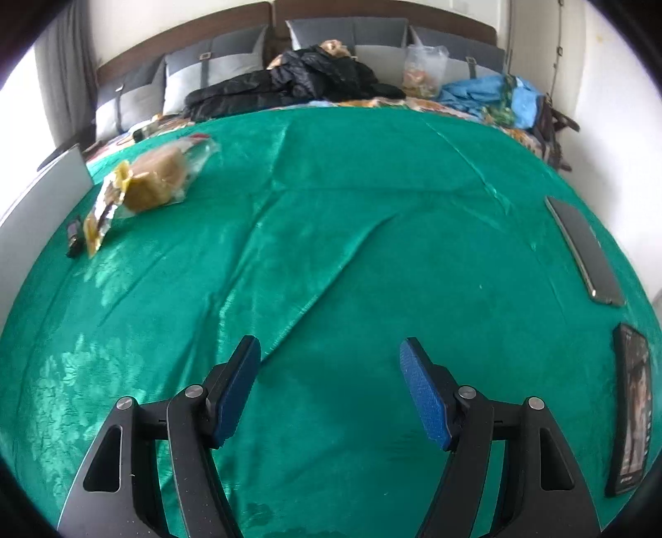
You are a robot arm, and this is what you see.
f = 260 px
Check whether the distance from the camera to the green cloth @ x=372, y=257 is below 3.7 inches.
No.

Which is the far one, the black jacket @ x=298, y=83 or the spot at x=313, y=396?
Looks like the black jacket @ x=298, y=83.

Compare the depth of the spot at x=304, y=380 and the spot at x=235, y=178; which is closer to the camera?
I'd say the spot at x=304, y=380.

distance camera the spot at x=179, y=257
A rough figure will do.
That's 7 inches.

i need the depth for the spot at x=324, y=268
A rough figure will do.
That's 6 inches.

How do the spot at x=153, y=282 and the spot at x=277, y=168 compare, which is closer to the camera?
The spot at x=153, y=282 is closer to the camera.

how far between the green cloth @ x=372, y=257 and the black jacket @ x=298, y=83
A rough figure will do.
Roughly 34 inches.

